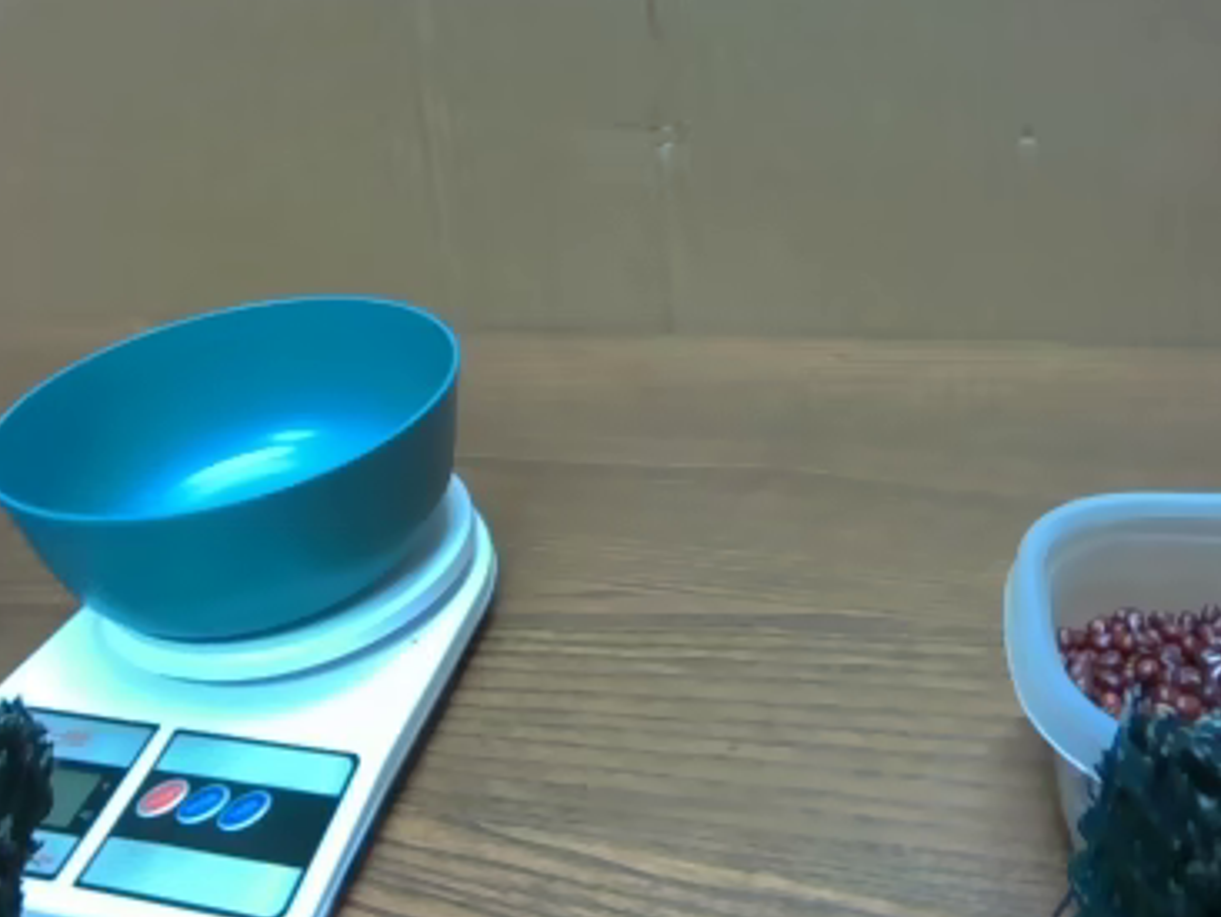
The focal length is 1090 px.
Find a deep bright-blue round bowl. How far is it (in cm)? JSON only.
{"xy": [221, 468], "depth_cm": 45.4}
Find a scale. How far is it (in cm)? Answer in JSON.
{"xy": [235, 745], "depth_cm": 33.9}
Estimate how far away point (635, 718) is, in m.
0.362
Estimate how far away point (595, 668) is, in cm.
38.7
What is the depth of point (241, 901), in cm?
29.3
